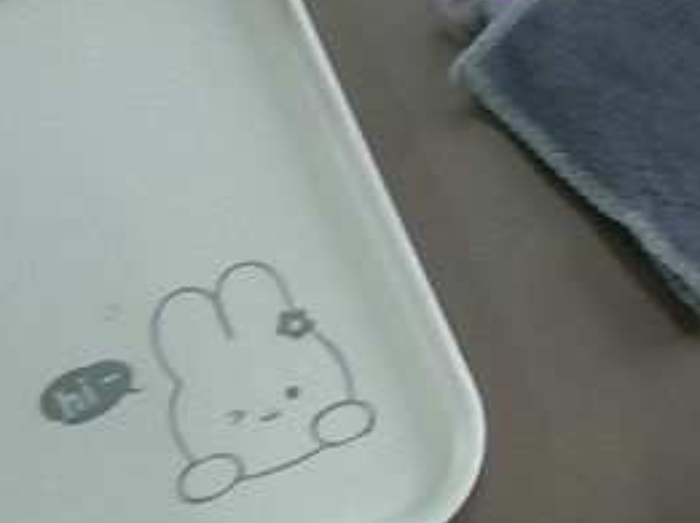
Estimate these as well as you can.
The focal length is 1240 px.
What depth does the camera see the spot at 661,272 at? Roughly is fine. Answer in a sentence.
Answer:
The distance from the camera to the spot at 661,272 is 36 cm.
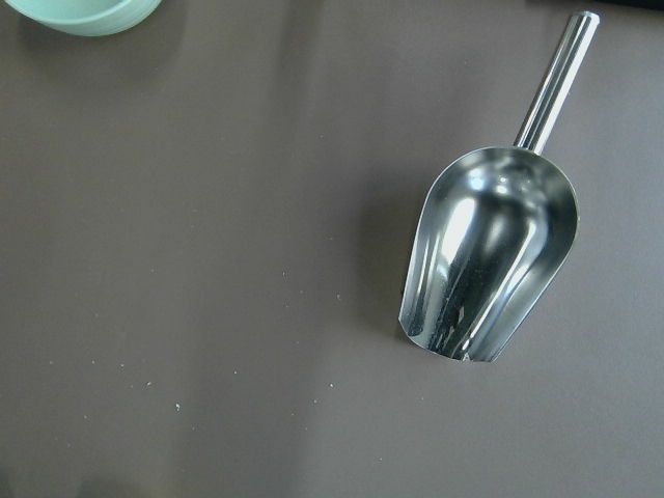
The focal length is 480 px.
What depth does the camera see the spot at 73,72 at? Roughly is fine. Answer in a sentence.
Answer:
The distance from the camera to the spot at 73,72 is 37 cm.
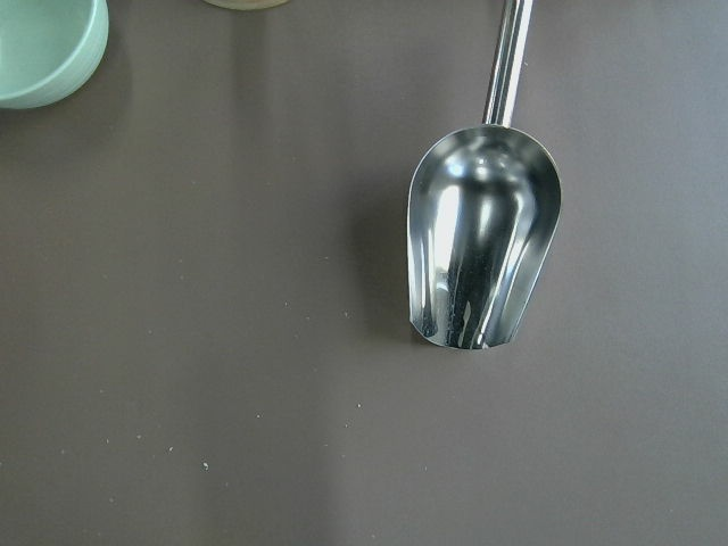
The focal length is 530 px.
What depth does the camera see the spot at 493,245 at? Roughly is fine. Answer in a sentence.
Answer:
The distance from the camera to the spot at 493,245 is 35 cm.
